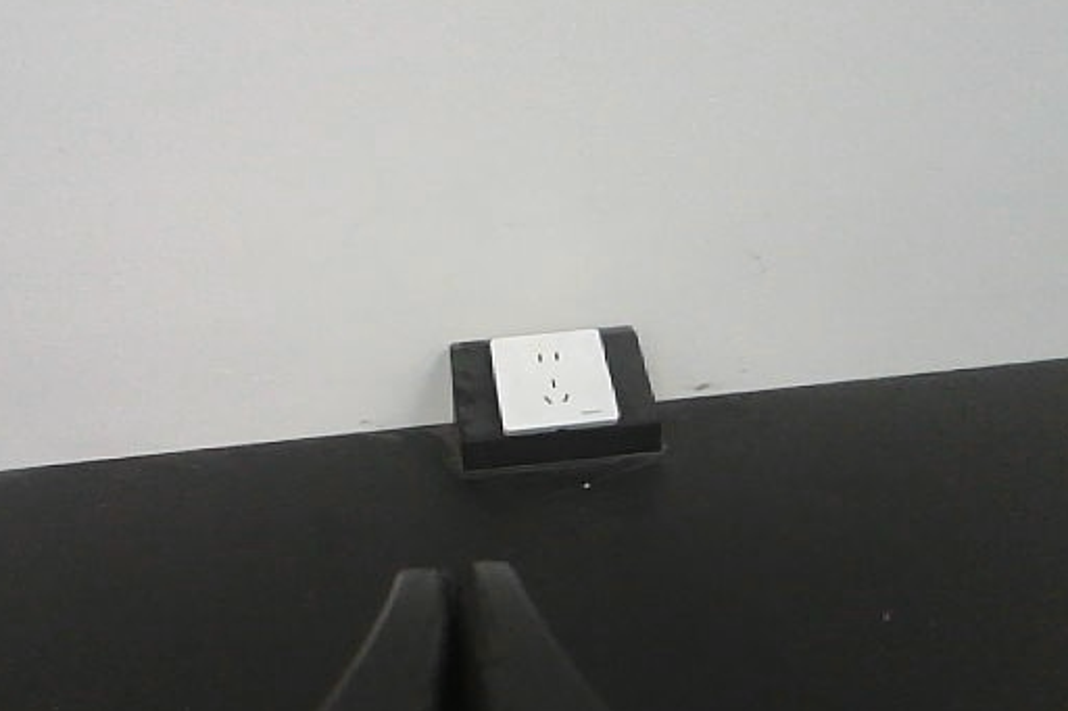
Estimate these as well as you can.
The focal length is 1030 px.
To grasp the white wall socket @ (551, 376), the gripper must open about 8.5 centimetres.
